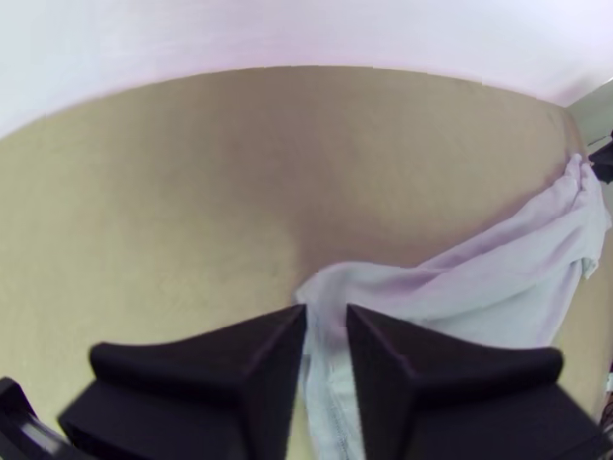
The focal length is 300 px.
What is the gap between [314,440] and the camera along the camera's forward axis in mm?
141

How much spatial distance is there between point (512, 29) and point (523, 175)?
0.607 ft

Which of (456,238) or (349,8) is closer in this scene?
(349,8)

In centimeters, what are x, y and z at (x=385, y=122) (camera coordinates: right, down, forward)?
(6.2, -8.7, 22.0)

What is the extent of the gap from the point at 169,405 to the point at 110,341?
0.409ft

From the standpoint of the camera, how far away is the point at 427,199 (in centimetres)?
21.5

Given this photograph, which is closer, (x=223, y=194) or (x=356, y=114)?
(x=223, y=194)

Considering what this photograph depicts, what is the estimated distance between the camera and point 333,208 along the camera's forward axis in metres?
0.18

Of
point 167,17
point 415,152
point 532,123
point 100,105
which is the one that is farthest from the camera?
point 532,123

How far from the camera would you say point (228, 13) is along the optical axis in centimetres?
14.2

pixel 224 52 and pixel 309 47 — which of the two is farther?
pixel 309 47

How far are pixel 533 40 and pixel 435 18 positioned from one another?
203 millimetres

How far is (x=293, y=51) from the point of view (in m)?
0.20

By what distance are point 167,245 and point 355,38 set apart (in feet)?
0.69

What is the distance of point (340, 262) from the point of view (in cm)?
17.8

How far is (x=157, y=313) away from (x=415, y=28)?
291 mm

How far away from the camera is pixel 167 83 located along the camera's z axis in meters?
0.17

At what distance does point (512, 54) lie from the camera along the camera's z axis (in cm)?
26.9

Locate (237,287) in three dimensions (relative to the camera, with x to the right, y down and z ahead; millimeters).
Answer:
(-37, 31, 155)

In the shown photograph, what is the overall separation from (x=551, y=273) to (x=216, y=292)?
31.6cm

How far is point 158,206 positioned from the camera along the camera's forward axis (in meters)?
0.15

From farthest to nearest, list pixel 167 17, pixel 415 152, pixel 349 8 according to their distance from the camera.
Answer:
pixel 415 152
pixel 349 8
pixel 167 17

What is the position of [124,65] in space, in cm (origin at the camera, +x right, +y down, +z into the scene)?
(-12.1, -10.7, 14.2)
